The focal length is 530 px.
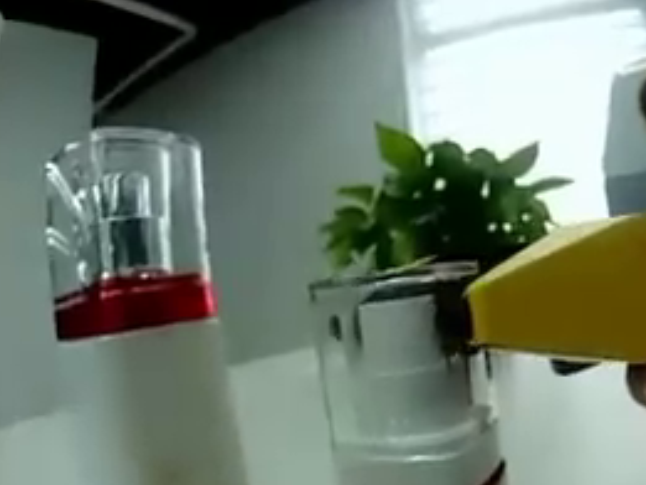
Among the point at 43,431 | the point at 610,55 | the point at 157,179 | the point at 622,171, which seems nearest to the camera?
the point at 157,179

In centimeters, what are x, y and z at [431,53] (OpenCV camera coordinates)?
(48.8, -94.0, 242.5)

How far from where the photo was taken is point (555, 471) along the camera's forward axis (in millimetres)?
268

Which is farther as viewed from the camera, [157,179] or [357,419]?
[157,179]

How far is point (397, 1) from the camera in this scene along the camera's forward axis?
8.190 feet

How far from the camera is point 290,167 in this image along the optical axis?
276.9cm

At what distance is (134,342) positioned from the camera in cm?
11.2

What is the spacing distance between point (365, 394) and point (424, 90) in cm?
251.5

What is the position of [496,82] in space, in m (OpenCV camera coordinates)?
(0.750, -0.750, 2.233)

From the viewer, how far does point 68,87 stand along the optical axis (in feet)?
8.442

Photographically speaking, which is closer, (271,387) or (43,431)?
(43,431)

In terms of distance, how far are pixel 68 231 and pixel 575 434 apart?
35.1cm

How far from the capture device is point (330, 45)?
2702 millimetres

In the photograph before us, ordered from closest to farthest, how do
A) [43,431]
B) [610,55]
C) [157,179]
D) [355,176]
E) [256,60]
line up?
[157,179] < [43,431] < [610,55] < [355,176] < [256,60]

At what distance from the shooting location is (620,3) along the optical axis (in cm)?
190.7

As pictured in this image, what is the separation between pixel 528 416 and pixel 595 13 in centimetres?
222.3

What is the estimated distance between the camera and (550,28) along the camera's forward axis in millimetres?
2092

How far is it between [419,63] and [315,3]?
0.784 m

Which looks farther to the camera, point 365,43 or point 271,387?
point 365,43

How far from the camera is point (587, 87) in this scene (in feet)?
6.540

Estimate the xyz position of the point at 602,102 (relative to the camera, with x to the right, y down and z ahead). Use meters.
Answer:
(1.142, -0.640, 1.955)

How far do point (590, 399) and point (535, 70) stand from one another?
2068 mm

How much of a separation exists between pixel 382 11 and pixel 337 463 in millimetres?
2760
